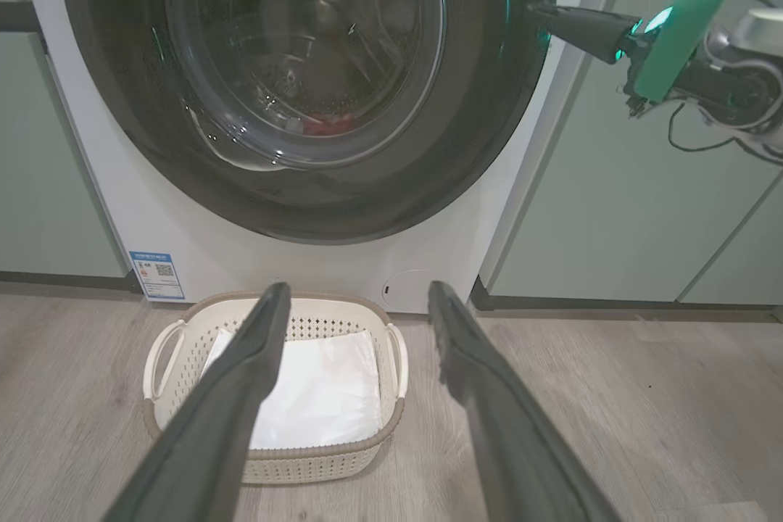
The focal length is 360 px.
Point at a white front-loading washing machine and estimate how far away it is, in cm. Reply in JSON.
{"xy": [212, 254], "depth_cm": 59.9}
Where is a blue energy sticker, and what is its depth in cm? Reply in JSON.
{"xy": [156, 275], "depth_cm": 63.0}
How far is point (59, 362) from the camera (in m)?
0.594
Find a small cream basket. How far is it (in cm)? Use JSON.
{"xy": [314, 465], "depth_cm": 40.3}
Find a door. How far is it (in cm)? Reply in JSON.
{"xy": [430, 174], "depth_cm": 46.6}
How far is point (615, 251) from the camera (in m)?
0.628
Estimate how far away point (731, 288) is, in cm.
71.0
